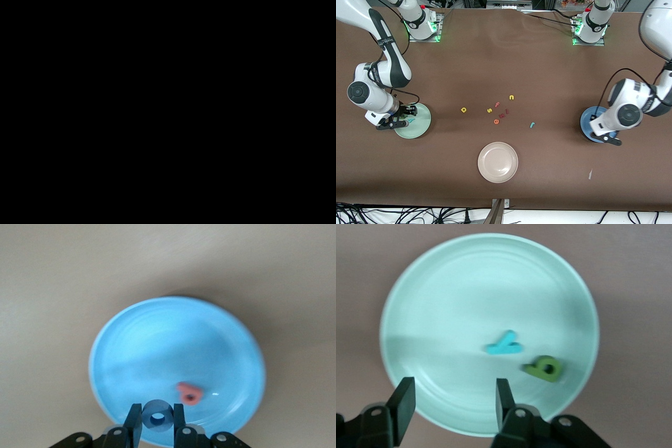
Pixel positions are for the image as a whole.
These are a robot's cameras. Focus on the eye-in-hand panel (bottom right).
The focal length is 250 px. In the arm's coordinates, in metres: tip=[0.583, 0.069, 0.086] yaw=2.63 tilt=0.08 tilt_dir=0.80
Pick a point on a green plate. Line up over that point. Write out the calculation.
Green plate: at (477, 282)
Spot straight below the gripper: (463, 346)
Offset right in the picture ≈ 0.016 m
Offset up in the picture ≈ 0.064 m
Picture right, in the arm's axes = (cos(yaw), sin(yaw)) = (cos(2.63), sin(2.63)) = (-0.872, 0.490)
Picture up, in the arm's axes = (-sin(yaw), cos(yaw)) = (-0.490, -0.872)
Move = offset right × picture right + offset up × picture up = 0.016 × (-0.872, 0.490) + 0.064 × (-0.490, -0.872) = (-0.045, -0.048) m
Target = tip + move = (0.583, 0.069) + (-0.045, -0.048) = (0.538, 0.021) m
Length of the move = √((-0.045)² + (-0.048)²) = 0.066 m
Lined up already (within 0.02 m)? 0.066 ≥ 0.02, so no
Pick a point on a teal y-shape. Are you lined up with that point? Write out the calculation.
Teal y-shape: at (504, 346)
Spot straight below the gripper: (463, 346)
Offset right in the picture ≈ 0.041 m
Offset up in the picture ≈ 0.001 m
Picture right, in the arm's axes = (cos(yaw), sin(yaw)) = (cos(2.63), sin(2.63)) = (-0.872, 0.490)
Picture up, in the arm's axes = (-sin(yaw), cos(yaw)) = (-0.490, -0.872)
Move = offset right × picture right + offset up × picture up = 0.041 × (-0.872, 0.490) + 0.001 × (-0.490, -0.872) = (-0.036, 0.019) m
Target = tip + move = (0.583, 0.069) + (-0.036, 0.019) = (0.547, 0.088) m
Length of the move = √((-0.036)² + 0.019²) = 0.041 m
Lined up (within 0.02 m)? 0.041 ≥ 0.02, so no
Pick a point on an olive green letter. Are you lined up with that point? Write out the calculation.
Olive green letter: at (545, 368)
Spot straight below the gripper: (463, 346)
Offset right in the picture ≈ 0.083 m
Offset up in the picture ≈ -0.023 m
Picture right, in the arm's axes = (cos(yaw), sin(yaw)) = (cos(2.63), sin(2.63)) = (-0.872, 0.490)
Picture up, in the arm's axes = (-sin(yaw), cos(yaw)) = (-0.490, -0.872)
Move = offset right × picture right + offset up × picture up = 0.083 × (-0.872, 0.490) + (-0.023) × (-0.490, -0.872) = (-0.061, 0.061) m
Target = tip + move = (0.583, 0.069) + (-0.061, 0.061) = (0.522, 0.130) m
Length of the move = √((-0.061)² + 0.061²) = 0.086 m
Lined up (within 0.02 m)? 0.086 ≥ 0.02, so no
